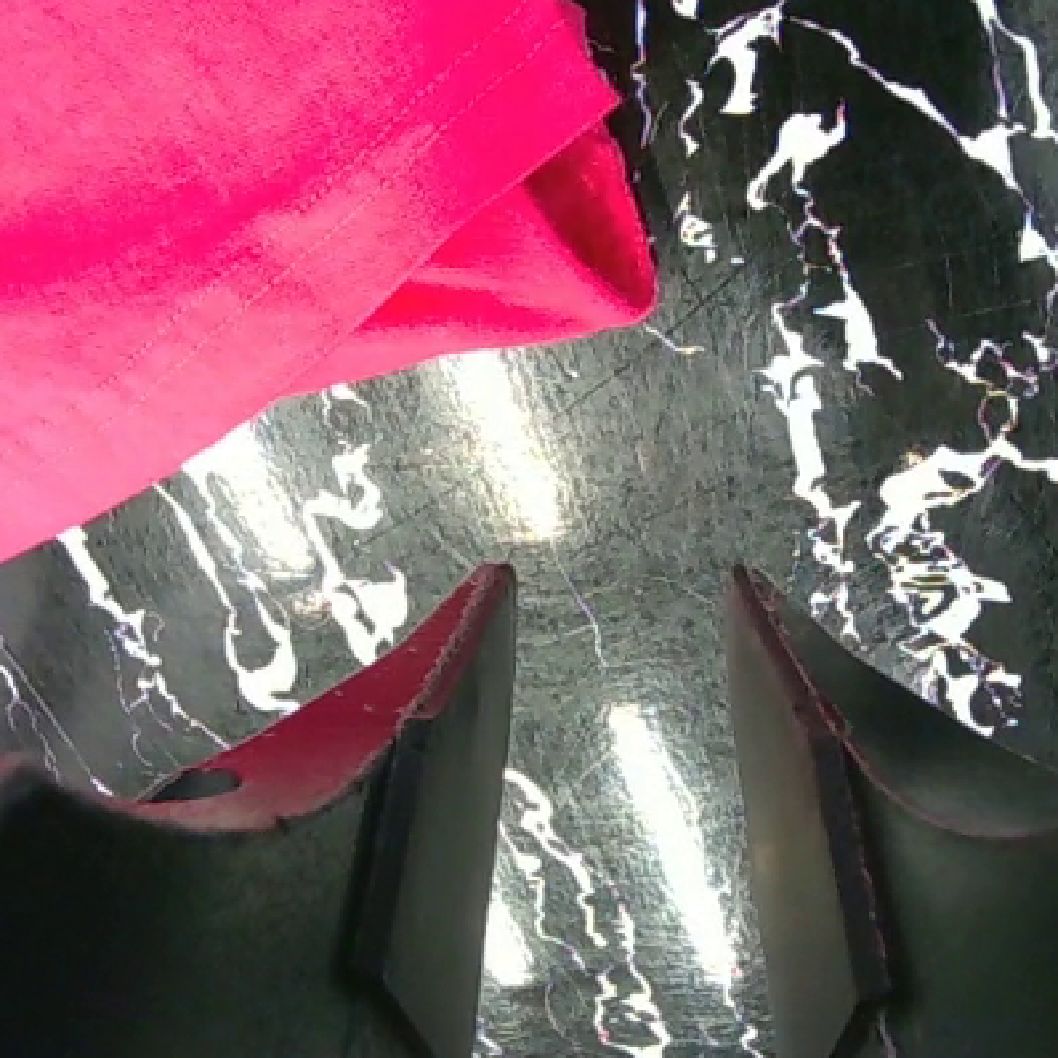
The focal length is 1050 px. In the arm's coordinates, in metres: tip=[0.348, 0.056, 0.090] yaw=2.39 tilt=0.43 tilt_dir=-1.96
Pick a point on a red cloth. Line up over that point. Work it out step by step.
Red cloth: at (184, 112)
Where the gripper would land: (682, 374)
Offset right in the picture ≈ -0.087 m
Offset up in the picture ≈ 0.057 m
Picture right, in the arm's axes = (cos(yaw), sin(yaw)) = (cos(2.39), sin(2.39)) = (-0.731, 0.683)
Picture up, in the arm's axes = (-sin(yaw), cos(yaw)) = (-0.683, -0.731)
Move = offset right × picture right + offset up × picture up = -0.087 × (-0.731, 0.683) + 0.057 × (-0.683, -0.731) = (0.025, -0.101) m
New position = tip + move = (0.348, 0.056) + (0.025, -0.101) = (0.373, -0.045) m
Distance to move = √(0.025² + (-0.101)²) = 0.104 m
Already lined up (within 0.02 m)? 0.104 ≥ 0.02, so no
